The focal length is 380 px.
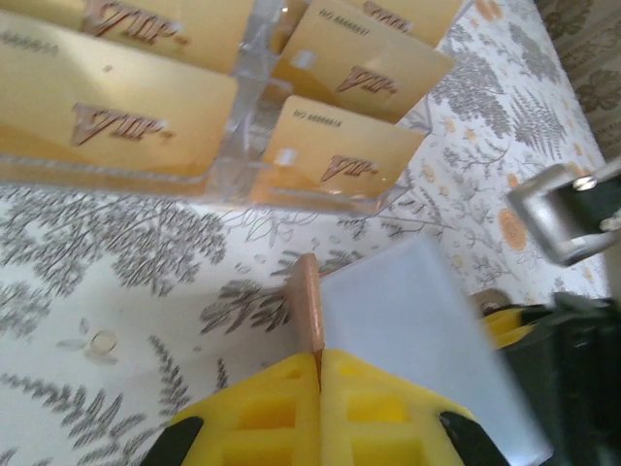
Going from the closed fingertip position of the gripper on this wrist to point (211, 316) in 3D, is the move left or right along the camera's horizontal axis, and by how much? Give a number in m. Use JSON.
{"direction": "left", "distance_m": 0.044}

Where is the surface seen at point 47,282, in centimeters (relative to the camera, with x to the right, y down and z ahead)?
(-9.2, 1.7, 12.8)

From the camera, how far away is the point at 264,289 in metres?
0.174

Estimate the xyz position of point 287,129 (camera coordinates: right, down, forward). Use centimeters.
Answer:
(-1.1, -4.5, 16.2)

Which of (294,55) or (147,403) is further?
(294,55)

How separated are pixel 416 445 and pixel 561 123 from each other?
0.560 meters

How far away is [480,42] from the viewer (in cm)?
42.0

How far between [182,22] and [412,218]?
178mm

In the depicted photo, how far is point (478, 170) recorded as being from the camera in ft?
1.066

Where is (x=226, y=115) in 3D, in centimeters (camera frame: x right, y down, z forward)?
(-3.4, -4.6, 14.5)

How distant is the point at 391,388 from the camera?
0.235 feet

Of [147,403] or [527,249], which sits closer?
[147,403]

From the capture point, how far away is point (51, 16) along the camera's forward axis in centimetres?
11.3

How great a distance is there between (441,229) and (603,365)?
13.8 cm

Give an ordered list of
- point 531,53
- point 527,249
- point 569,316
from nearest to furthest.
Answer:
point 569,316 → point 527,249 → point 531,53

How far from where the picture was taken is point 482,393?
14.1 cm

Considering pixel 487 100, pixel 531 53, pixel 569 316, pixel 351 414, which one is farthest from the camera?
pixel 531 53

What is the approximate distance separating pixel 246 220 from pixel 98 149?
0.069 m

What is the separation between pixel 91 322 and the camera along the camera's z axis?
0.132 meters

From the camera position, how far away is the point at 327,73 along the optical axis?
0.562ft

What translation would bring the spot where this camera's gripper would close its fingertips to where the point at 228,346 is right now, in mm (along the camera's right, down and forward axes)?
(-37, 12, 63)

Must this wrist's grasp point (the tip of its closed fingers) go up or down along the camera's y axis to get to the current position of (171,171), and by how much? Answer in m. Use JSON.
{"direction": "up", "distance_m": 0.059}

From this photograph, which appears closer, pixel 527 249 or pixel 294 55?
pixel 294 55

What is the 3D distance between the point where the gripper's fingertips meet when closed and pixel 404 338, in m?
0.061

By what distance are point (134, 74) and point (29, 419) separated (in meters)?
0.113

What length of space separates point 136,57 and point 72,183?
5.5 centimetres

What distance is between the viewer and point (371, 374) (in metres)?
0.078
